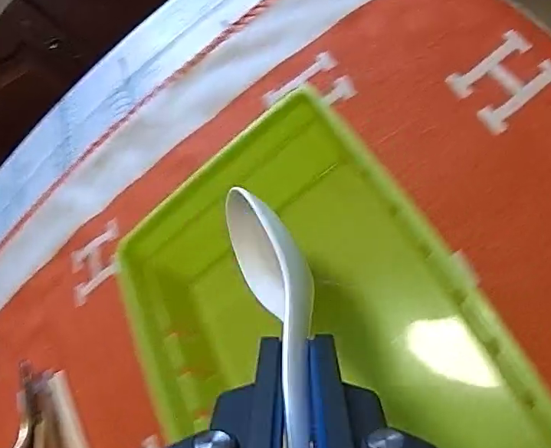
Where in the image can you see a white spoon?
(273, 264)

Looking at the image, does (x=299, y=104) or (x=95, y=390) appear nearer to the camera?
(x=299, y=104)

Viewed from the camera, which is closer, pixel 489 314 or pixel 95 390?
pixel 489 314

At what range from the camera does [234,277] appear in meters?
0.226

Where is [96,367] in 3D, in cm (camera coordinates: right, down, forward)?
(-10.9, 8.6, 26.0)

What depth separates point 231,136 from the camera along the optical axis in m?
0.276

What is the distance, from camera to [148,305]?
200 mm

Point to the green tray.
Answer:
[453,311]

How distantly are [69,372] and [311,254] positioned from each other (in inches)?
7.22

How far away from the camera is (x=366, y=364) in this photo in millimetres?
176

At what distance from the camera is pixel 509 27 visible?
20.3cm

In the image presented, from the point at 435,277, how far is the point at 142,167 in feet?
0.701

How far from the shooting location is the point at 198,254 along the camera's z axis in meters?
0.229

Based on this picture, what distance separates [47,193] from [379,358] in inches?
12.88

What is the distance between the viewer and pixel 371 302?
185mm

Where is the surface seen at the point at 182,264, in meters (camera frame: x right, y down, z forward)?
(-0.046, 0.020, 0.229)

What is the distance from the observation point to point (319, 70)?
26.0 cm

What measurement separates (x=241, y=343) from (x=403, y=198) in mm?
105

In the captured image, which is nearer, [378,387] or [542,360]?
[542,360]
